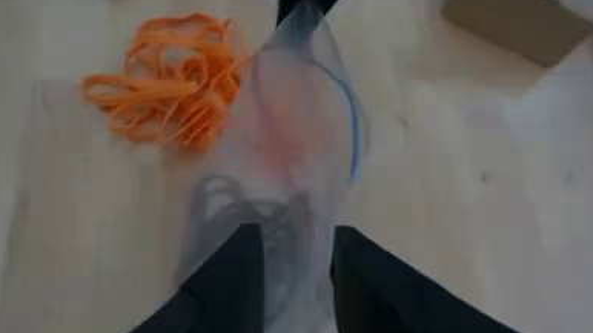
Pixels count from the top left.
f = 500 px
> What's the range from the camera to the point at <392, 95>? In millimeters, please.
~380 mm
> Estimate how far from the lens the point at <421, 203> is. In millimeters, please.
~346 mm
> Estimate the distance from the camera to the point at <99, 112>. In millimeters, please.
~308 mm
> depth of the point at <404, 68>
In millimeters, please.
~396 mm
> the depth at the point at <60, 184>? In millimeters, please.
~282 mm
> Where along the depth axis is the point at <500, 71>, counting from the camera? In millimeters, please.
~423 mm
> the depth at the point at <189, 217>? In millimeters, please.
~295 mm
